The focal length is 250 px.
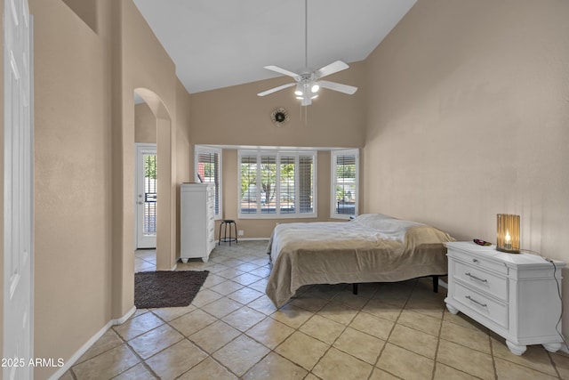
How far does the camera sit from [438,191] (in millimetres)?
3418

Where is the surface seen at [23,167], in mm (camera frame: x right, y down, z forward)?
(-942, -80, 913)

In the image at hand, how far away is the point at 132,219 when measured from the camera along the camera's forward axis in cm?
256

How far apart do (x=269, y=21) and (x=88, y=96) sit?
2.36 m

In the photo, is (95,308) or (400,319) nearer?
(95,308)

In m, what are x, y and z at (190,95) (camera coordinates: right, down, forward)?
(-1.87, -1.88, 5.04)

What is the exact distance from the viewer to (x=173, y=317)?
8.35 feet

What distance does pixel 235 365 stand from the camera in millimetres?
1856

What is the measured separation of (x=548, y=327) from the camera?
199 centimetres

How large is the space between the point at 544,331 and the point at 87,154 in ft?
12.8

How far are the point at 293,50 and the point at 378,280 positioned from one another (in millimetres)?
3717

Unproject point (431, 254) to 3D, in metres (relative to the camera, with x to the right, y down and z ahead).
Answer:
(1.70, 0.74, 2.93)

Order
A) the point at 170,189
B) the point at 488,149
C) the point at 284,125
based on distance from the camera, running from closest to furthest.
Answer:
the point at 488,149, the point at 170,189, the point at 284,125

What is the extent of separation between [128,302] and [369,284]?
2.85 meters

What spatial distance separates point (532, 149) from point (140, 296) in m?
4.27

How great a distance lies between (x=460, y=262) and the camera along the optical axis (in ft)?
8.20

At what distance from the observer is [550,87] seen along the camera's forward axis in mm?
2111

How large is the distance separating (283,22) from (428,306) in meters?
3.93

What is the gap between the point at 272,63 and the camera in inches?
179

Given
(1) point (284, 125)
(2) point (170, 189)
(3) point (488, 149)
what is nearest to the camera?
(3) point (488, 149)

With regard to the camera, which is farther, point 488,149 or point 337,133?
point 337,133

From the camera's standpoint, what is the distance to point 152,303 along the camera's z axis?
2.82 m

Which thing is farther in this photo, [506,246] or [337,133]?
[337,133]
